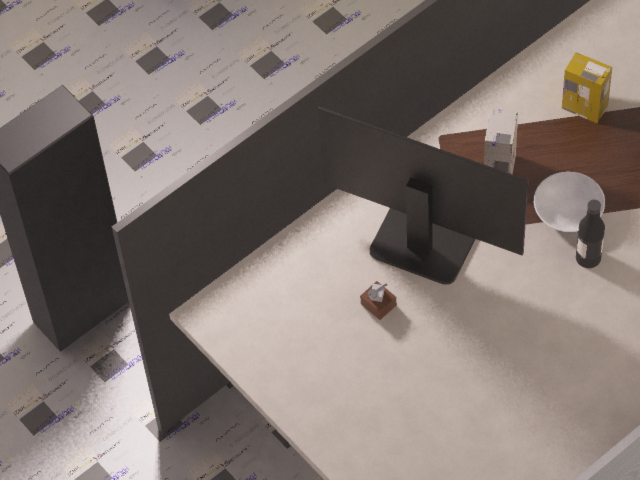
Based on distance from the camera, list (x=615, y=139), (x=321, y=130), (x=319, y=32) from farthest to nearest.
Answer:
(x=319, y=32) → (x=615, y=139) → (x=321, y=130)

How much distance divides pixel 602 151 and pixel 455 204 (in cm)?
52.0

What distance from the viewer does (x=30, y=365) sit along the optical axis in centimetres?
622.6

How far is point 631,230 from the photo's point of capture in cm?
539.1

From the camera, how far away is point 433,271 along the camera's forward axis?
17.531 ft

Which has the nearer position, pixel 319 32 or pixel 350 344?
pixel 350 344

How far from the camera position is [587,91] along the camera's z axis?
5466mm

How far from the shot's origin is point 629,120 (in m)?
5.554

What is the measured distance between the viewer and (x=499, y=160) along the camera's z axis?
5.379 m

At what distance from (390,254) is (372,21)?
5.152 feet

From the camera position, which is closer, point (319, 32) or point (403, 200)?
point (403, 200)

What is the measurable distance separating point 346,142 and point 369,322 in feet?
1.432

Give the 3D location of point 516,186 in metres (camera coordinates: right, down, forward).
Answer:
(0.431, -0.117, 5.001)

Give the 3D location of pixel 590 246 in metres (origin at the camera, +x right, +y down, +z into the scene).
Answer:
(0.624, 0.015, 5.257)

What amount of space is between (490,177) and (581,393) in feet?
1.820

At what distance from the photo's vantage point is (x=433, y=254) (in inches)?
211.33

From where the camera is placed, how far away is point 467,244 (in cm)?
537.8
